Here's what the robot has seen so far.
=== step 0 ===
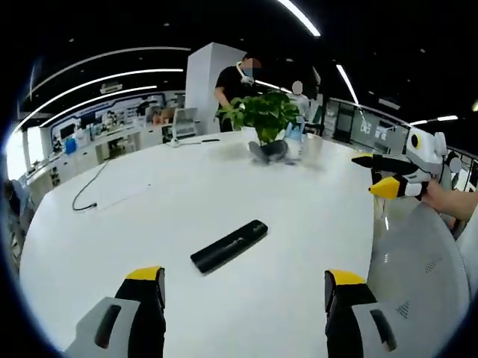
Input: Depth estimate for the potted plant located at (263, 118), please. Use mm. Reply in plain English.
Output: Approximately 613 millimeters.
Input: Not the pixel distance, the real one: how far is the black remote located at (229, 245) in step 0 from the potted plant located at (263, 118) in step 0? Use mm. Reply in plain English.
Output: roughly 550 millimeters
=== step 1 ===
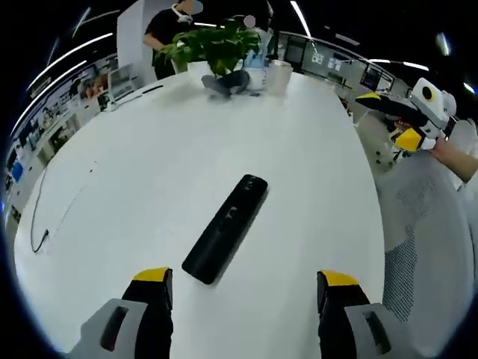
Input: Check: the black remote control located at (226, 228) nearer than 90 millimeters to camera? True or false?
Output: False
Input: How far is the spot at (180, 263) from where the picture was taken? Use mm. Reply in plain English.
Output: Around 153 millimeters.
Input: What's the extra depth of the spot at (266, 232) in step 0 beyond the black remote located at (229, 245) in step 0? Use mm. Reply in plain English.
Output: About 51 millimeters.
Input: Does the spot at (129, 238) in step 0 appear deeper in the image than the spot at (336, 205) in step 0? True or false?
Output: False
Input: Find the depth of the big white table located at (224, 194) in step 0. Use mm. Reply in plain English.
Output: Estimated at 411 millimeters.
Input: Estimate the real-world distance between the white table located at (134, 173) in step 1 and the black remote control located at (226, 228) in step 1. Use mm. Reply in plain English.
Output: The distance is about 201 millimeters.
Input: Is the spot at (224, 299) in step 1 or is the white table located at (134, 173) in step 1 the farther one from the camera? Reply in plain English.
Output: The white table located at (134, 173) in step 1 sits farther back.
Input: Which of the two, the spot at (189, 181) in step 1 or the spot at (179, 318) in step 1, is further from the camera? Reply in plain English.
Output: It would be the spot at (189, 181) in step 1.
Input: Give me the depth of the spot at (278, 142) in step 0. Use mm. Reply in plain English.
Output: Its depth is about 655 millimeters.
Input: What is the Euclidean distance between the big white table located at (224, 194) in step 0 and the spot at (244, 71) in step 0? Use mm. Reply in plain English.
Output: I'd say 1464 millimeters.
